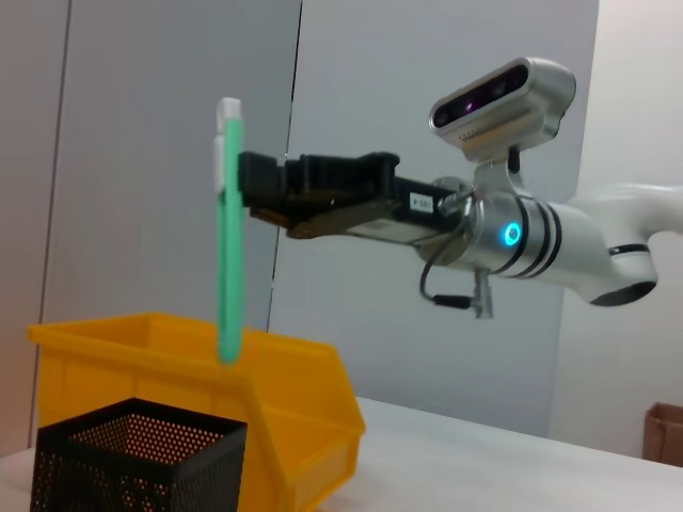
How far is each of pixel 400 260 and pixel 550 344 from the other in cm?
22.5

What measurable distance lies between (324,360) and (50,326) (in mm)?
206

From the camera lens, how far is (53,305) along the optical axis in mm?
562

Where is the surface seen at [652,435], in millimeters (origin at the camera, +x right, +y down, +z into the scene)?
(1162, 648, 2403)

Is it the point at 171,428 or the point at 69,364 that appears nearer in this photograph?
the point at 171,428

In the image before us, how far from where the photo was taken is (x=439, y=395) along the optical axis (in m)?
0.890

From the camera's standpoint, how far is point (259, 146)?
868mm

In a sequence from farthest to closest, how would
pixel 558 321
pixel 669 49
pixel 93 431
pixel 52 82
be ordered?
pixel 669 49, pixel 558 321, pixel 52 82, pixel 93 431

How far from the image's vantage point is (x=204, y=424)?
341 millimetres

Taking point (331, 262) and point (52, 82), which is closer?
point (52, 82)

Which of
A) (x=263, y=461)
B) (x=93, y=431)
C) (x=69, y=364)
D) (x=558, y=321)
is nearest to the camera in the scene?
(x=93, y=431)

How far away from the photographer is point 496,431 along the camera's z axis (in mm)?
755

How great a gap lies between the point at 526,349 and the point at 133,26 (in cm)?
61.5

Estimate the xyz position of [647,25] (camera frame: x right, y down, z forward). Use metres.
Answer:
(1.121, -0.841, 2.355)

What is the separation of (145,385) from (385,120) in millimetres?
586

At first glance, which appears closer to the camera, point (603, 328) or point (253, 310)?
point (253, 310)

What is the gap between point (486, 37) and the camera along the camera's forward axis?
34.89 inches

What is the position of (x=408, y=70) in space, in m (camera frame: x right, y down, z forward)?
(0.102, -0.261, 0.905)

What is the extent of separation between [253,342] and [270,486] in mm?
169

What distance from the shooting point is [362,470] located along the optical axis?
584 mm

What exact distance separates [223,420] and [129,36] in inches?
17.05

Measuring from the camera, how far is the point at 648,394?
2.585m

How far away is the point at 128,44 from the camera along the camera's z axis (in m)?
0.622
